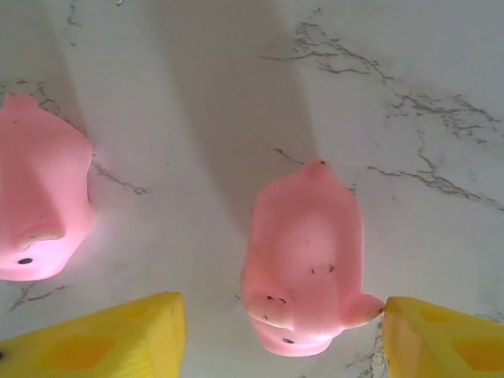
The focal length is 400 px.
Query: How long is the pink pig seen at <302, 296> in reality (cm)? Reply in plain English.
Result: Judging from the image, the pink pig seen at <302, 296> is about 4.4 centimetres long.
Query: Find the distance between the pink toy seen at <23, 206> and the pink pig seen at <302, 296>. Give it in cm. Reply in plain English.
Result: distance from the pink toy seen at <23, 206> to the pink pig seen at <302, 296> is roughly 7.1 centimetres
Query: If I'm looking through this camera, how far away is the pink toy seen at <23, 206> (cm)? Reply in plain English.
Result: The depth of the pink toy seen at <23, 206> is 9.7 centimetres.
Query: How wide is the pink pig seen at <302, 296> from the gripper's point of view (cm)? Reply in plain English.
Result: To fit around the pink pig seen at <302, 296>, the fingers should spread 3.1 centimetres.
